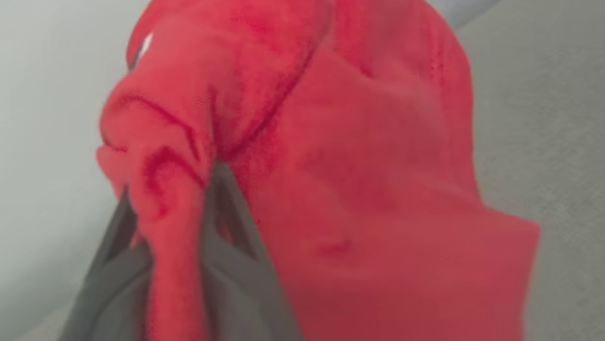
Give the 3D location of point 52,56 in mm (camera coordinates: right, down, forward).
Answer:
(-215, -99, 428)

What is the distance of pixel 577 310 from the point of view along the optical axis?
1.348ft

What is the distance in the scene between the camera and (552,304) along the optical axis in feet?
1.362

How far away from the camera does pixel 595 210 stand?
1.474 ft

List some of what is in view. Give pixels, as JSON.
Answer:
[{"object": "shirt", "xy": [341, 197]}]

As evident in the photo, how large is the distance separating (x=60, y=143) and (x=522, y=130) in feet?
1.412

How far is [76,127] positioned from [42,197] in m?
0.103

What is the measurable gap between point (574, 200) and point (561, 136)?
0.208 ft

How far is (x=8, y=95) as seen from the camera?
43.3 centimetres

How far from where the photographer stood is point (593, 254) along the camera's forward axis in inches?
16.95

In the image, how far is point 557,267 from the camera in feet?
1.405

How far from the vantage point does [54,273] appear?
65.0cm

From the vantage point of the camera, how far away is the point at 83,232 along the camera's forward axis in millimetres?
622

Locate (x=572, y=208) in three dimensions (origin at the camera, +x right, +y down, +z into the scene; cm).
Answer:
(20.5, 2.8, 45.2)
